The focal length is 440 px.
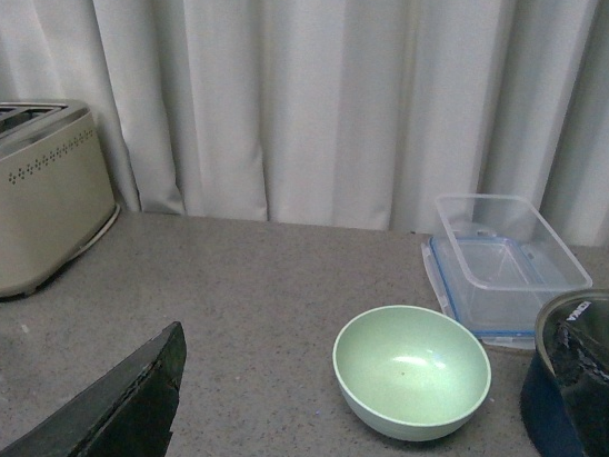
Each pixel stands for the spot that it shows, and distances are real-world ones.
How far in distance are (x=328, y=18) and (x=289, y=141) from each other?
0.17 meters

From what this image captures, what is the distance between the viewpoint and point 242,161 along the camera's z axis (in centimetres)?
64.9

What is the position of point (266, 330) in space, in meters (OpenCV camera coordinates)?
(-0.043, 0.114, 0.495)

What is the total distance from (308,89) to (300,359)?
1.123ft

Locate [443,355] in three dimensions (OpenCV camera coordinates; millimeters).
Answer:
(134, 122, 420)

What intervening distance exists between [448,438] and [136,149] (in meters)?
0.55

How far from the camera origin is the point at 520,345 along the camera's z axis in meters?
0.46

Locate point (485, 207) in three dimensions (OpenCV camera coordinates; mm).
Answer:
(256, -30, 616)

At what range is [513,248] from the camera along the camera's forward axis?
60.6 cm

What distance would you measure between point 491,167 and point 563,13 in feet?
0.69

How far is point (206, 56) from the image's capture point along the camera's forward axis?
22.60 inches

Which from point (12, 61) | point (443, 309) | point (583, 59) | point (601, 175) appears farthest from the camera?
point (12, 61)

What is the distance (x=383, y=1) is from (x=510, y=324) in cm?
39.6

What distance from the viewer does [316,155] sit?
62.9cm

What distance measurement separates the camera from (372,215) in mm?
665

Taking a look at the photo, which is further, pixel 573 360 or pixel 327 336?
pixel 327 336

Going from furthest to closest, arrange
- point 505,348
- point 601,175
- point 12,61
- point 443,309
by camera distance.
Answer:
point 12,61 → point 601,175 → point 443,309 → point 505,348

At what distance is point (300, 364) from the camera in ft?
1.48

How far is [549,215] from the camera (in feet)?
2.15

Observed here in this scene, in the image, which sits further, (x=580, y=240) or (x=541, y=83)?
(x=580, y=240)

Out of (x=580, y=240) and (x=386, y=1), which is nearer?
(x=386, y=1)

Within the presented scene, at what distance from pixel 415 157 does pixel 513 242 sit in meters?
0.18

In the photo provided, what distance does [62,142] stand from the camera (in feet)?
1.90
